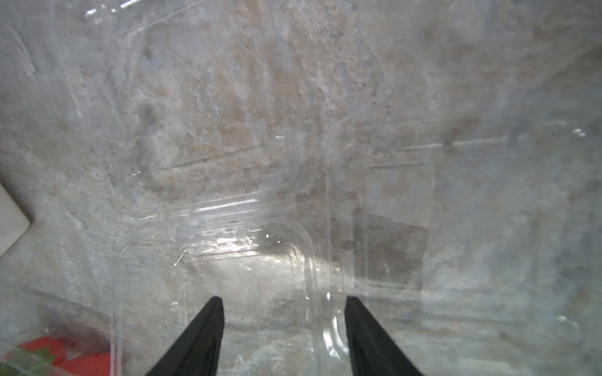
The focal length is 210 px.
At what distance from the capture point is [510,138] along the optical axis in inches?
3.36

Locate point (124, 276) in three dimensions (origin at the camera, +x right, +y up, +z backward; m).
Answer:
(-0.112, -0.057, -0.145)

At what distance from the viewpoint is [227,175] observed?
0.370 feet

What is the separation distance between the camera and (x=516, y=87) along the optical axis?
0.08m

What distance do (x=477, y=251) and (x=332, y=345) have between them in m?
0.09

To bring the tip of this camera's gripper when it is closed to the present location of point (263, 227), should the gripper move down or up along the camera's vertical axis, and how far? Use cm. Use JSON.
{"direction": "up", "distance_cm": 3.1}

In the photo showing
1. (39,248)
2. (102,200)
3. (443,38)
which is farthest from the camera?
(39,248)

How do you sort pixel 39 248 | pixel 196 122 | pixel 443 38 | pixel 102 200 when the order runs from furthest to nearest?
pixel 39 248, pixel 102 200, pixel 196 122, pixel 443 38

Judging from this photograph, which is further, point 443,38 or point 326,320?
point 326,320

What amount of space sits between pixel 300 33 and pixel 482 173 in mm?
96

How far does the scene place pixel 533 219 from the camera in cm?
9.1

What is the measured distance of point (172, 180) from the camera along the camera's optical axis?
0.12 meters

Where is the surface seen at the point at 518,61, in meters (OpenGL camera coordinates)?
(0.087, 0.044, -0.079)

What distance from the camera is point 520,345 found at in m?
0.10

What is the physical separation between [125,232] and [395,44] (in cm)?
17.6

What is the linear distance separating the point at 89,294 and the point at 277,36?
20.8cm

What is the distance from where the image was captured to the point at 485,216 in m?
0.09

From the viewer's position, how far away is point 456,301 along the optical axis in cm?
10.5

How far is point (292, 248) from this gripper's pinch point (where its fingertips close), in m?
0.03

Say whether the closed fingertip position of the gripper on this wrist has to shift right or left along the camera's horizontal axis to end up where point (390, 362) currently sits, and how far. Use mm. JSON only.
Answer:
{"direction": "right", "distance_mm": 28}

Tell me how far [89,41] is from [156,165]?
67 millimetres

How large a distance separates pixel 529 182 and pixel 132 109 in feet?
0.62

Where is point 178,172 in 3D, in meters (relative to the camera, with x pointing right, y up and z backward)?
(-0.061, 0.008, -0.118)

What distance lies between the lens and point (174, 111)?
0.361ft

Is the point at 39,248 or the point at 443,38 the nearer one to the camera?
the point at 443,38

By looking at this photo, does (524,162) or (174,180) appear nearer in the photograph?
(524,162)

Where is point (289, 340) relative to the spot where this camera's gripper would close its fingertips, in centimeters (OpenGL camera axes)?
(0.1, -3.7, -3.6)
